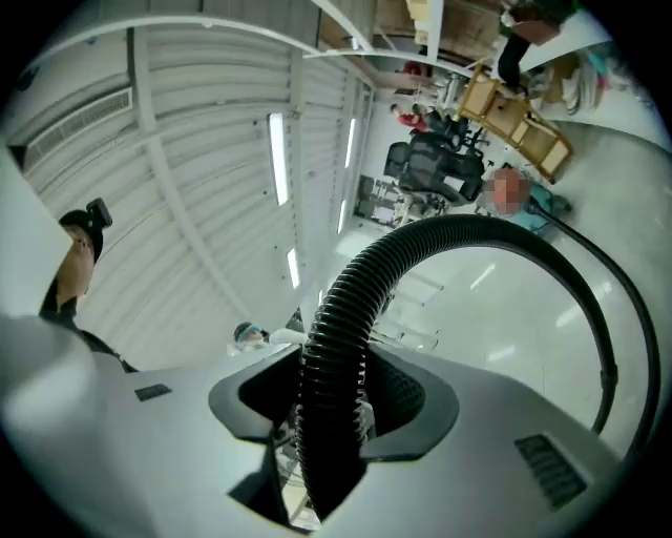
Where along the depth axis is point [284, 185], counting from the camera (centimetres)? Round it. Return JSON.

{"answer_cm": 209}

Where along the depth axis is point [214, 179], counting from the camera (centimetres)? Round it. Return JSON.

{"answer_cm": 149}

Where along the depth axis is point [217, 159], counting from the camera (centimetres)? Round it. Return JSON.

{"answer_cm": 139}

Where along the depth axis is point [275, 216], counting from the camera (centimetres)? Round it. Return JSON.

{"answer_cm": 282}

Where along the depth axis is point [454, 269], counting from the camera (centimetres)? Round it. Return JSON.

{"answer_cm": 173}

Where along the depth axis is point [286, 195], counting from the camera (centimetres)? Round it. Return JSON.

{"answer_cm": 224}

